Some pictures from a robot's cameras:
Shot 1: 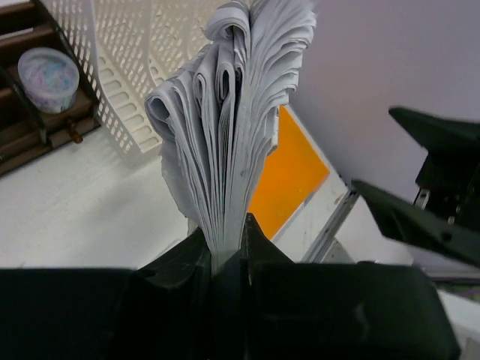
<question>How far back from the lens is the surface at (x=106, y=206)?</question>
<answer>roughly 46.1 cm</answer>
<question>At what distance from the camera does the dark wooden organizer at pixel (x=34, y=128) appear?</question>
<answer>roughly 37.3 cm</answer>
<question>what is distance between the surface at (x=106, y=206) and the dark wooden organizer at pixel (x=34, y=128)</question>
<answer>roughly 14.9 cm</answer>
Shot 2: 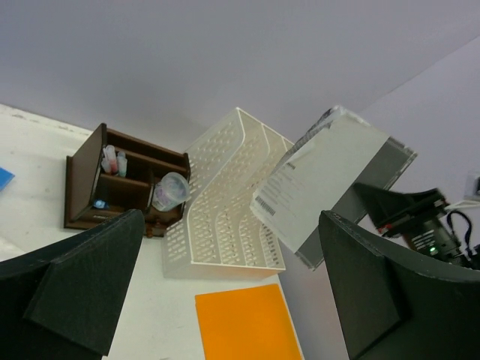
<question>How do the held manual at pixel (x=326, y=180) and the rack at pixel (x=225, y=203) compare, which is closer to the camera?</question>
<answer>the held manual</answer>
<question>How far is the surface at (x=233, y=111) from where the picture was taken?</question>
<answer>roughly 58.3 cm</answer>
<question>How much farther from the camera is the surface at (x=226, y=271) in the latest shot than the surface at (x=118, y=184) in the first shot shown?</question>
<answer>17.3 cm</answer>
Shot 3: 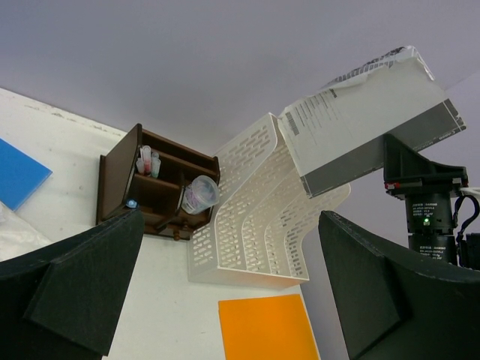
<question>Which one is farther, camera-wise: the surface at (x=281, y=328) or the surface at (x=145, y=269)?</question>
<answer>the surface at (x=281, y=328)</answer>
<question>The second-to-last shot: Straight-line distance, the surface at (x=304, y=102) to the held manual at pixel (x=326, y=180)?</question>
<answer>roughly 33.3 cm</answer>
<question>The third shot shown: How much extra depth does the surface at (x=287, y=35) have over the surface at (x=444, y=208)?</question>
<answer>roughly 13.9 cm</answer>
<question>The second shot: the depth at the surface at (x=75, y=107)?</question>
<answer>roughly 56.1 cm</answer>
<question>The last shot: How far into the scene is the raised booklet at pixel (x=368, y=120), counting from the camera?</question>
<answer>roughly 47.4 cm</answer>
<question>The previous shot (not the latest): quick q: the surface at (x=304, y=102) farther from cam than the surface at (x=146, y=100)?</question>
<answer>yes</answer>
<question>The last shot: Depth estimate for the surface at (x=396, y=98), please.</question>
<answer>roughly 45.1 cm</answer>
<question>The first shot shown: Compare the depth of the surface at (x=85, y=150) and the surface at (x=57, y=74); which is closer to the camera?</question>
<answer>the surface at (x=57, y=74)</answer>
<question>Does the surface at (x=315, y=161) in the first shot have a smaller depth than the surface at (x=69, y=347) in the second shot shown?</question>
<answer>no</answer>
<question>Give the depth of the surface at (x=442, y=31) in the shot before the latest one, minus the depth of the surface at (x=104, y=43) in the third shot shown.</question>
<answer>22.2 cm</answer>
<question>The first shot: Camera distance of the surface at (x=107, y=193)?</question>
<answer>roughly 46.7 cm</answer>
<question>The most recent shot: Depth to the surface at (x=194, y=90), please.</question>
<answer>roughly 58.7 cm</answer>
